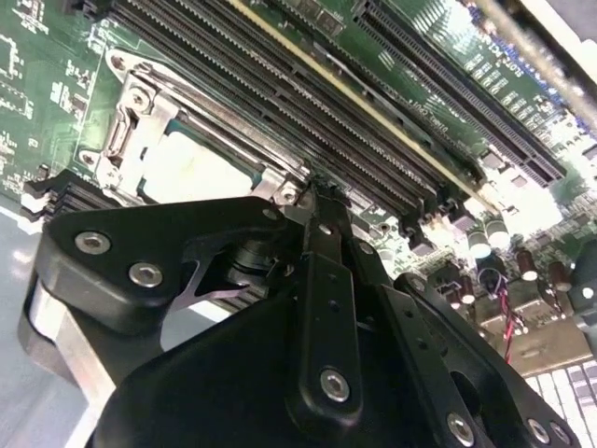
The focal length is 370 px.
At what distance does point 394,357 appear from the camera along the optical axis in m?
0.08

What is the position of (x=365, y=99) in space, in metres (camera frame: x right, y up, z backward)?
(0.024, 0.042, -0.127)

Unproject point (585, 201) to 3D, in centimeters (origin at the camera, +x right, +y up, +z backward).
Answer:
(11.1, 0.8, -14.0)

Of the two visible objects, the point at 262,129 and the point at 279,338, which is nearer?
the point at 279,338

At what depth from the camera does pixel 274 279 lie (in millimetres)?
110

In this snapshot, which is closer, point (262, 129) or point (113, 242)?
point (113, 242)

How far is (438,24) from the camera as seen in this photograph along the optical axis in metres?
0.11

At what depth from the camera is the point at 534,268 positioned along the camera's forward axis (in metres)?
0.15

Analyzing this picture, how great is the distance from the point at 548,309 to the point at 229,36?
171 millimetres

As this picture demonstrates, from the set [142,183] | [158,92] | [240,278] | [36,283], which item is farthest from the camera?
[142,183]

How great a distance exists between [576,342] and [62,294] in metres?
0.18

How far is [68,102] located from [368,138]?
0.12 meters

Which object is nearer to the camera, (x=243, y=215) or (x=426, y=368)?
(x=426, y=368)

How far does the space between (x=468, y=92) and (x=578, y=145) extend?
0.05m

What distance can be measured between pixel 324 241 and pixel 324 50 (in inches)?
2.43

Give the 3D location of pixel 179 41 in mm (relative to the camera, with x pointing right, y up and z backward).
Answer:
(-40, 61, -125)

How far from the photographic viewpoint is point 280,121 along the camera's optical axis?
13.9cm

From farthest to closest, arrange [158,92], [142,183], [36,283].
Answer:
1. [142,183]
2. [158,92]
3. [36,283]

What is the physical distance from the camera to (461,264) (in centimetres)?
17.4

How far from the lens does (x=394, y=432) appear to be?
66mm

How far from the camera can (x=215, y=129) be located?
0.472 feet

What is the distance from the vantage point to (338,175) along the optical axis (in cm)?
15.2
